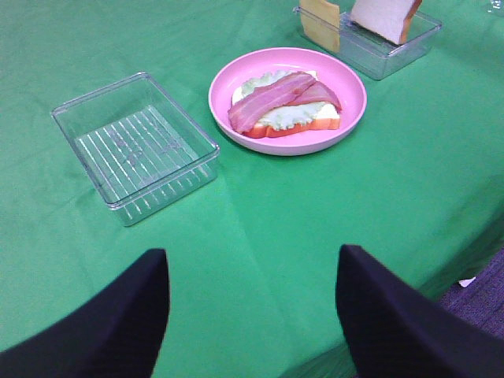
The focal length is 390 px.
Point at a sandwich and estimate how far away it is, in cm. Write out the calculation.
Pixel: (277, 104)
Endpoints: (228, 110), (335, 96)
Size in pixels = sqrt((335 - 228)^2 + (110 - 96)^2) = 108 px
Real size ≈ 14.4 cm
Distance = focal length * real size / size in pixels = 390 * 14.4 / 108 = 52.0 cm
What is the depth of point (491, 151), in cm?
48.8
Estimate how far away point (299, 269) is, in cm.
39.0
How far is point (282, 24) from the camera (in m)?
0.703
